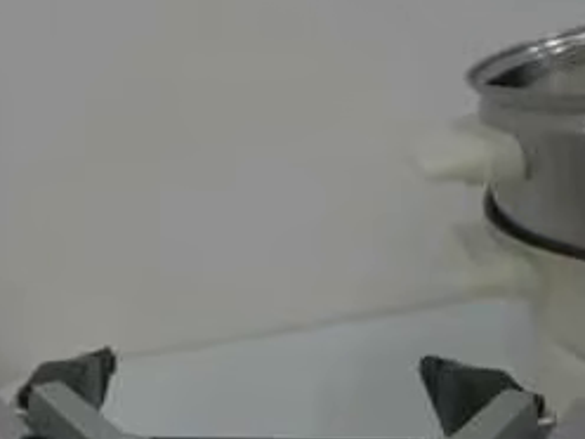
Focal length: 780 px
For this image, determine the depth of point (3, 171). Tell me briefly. Looking through the camera, point (3, 171) is about 67.5 centimeters away.
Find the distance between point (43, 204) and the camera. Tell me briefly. The estimated depth of point (43, 204) from the camera is 68.2 centimeters.
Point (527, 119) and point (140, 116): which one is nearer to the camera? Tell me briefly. In the depth comparison of point (527, 119) and point (140, 116), the closer one is point (527, 119).
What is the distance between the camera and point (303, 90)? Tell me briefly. In camera coordinates, point (303, 90) has a depth of 63.9 centimeters.
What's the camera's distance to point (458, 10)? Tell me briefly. The depth of point (458, 10) is 61.3 centimeters.
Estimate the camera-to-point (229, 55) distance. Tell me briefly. Point (229, 55) is at a depth of 63.3 centimeters.
